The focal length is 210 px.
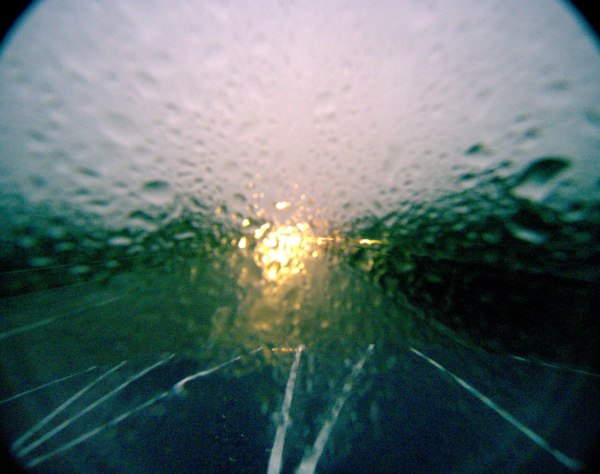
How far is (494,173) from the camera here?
26.7 metres

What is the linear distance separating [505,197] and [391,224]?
23.3m

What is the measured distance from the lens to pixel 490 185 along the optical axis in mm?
26869

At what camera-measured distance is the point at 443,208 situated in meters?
29.0

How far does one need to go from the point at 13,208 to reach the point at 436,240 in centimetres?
7285

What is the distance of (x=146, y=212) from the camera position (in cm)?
2401

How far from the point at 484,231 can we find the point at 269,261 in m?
24.7

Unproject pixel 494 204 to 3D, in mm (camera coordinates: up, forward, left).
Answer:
(4414, 26335, -24170)

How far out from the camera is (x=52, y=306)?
594cm

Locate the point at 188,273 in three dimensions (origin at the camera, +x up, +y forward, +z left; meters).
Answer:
(-1.78, 10.88, 5.85)

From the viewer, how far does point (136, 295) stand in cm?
687

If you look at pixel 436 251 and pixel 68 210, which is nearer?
pixel 436 251

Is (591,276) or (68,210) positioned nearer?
(591,276)

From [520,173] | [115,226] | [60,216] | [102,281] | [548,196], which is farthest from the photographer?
[115,226]

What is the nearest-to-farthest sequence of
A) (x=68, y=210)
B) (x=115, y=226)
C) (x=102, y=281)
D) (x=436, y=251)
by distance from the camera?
(x=436, y=251) < (x=102, y=281) < (x=68, y=210) < (x=115, y=226)

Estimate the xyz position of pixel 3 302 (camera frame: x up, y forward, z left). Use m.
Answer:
(-1.99, 6.60, 9.34)

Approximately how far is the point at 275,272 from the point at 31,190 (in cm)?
6253

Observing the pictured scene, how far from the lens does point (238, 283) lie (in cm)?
796

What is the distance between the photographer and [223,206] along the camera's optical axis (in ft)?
108

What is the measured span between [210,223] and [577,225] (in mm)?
37947

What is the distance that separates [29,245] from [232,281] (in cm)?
5775

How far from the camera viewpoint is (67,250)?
45.1 m

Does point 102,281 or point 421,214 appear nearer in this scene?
point 102,281
